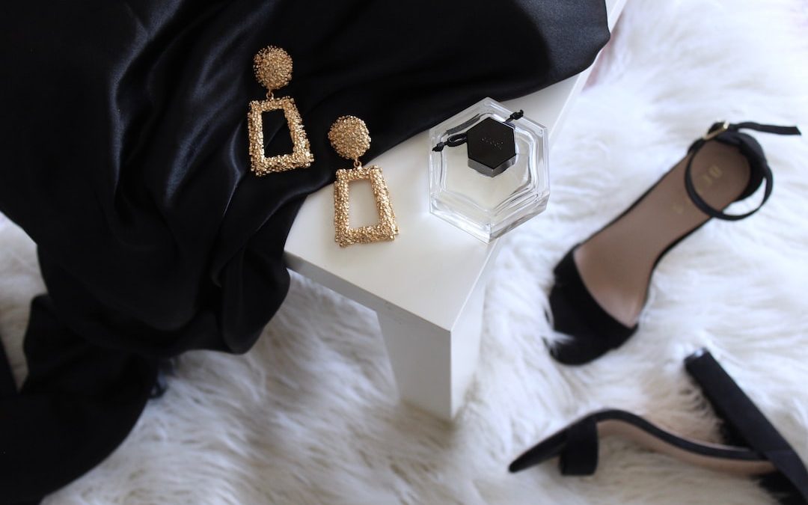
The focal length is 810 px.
**Question:** Check the length of the gold drop earring at pixel x=352, y=150. (in m)
**Answer:** Roughly 0.067 metres.

**Question:** Tell me how wide the clear glass perfume bottle at pixel x=488, y=170 is. (in m)
**Answer:** Roughly 0.072 metres.

**Question:** depth from camera for the black hexagonal bottle cap
(in m)
**Answer:** Roughly 0.411 metres.

**Question:** is the gold drop earring at pixel x=352, y=150 thinner than 0.05 metres across
**Answer:** Yes.

**Question:** How do the black suede sandal at pixel x=648, y=236 and the gold drop earring at pixel x=352, y=150 compare, which is closer to the camera?
**Answer:** The gold drop earring.

**Question:** distance from camera to the clear glass perfume bottle at pixel x=488, y=170? (in m)
**Answer:** Roughly 0.413 metres.

